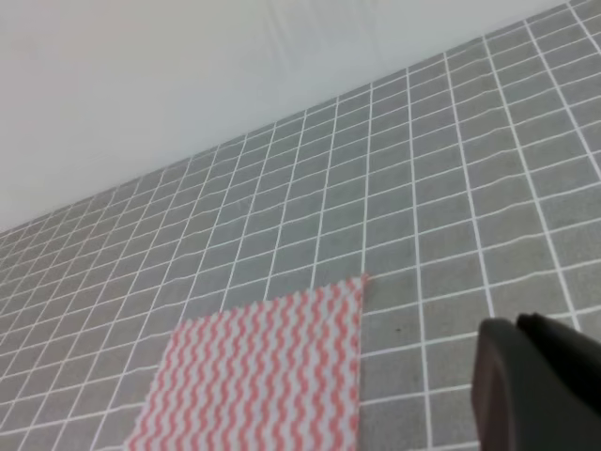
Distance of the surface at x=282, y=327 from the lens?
Around 43.9 centimeters
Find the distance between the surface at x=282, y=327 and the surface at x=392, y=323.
Around 8.8 centimeters
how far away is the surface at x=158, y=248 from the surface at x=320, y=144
Around 21.5 centimeters
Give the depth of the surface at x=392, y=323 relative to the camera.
Around 39.9 centimeters
